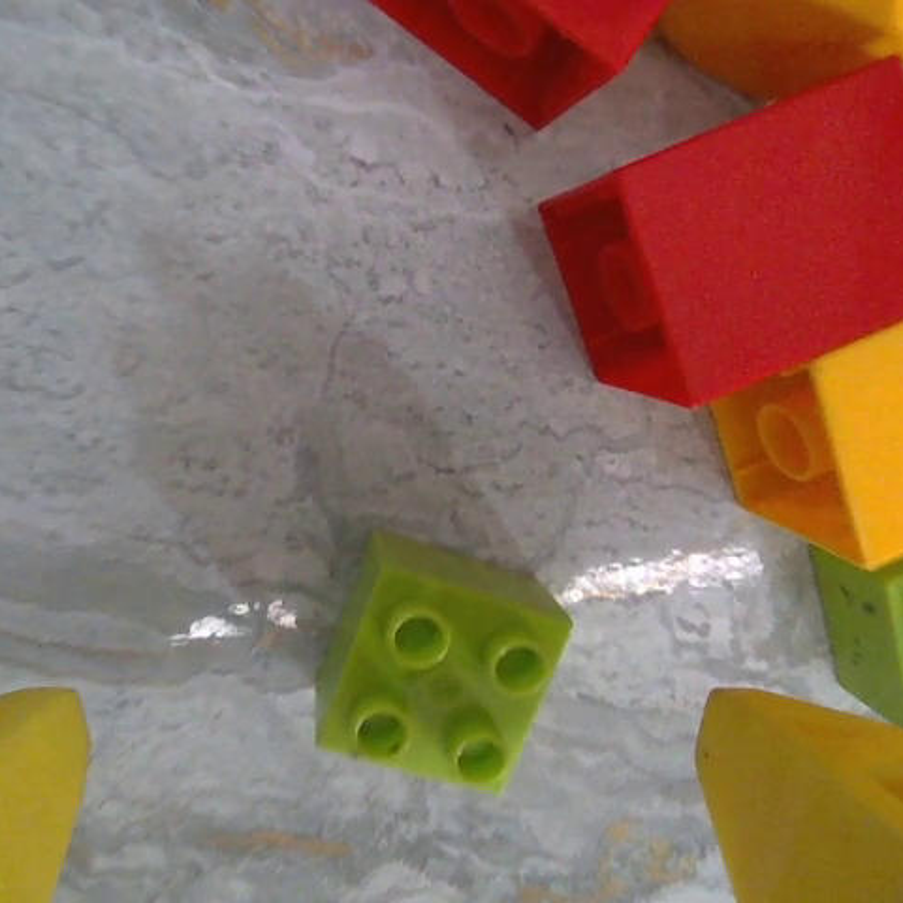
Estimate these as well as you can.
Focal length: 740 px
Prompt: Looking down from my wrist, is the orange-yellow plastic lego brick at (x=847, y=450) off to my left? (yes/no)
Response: no

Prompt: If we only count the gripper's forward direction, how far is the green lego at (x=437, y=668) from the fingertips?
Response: 0.7 inches

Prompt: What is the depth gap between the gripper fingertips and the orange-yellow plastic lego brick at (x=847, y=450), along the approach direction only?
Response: 0.8 inches

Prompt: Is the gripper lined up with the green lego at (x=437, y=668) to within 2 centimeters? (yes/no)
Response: yes

